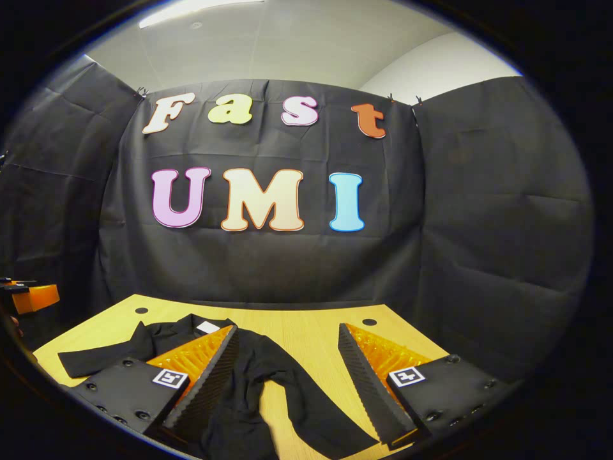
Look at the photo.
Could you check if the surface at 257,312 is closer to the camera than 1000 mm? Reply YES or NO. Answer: YES
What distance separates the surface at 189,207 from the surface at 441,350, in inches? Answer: 41.9 in
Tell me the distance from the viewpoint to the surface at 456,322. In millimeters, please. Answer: 692 mm
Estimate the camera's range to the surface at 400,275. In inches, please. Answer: 37.3 in
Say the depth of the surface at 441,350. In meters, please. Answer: 0.386 m
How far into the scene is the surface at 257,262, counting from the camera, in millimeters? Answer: 829 mm
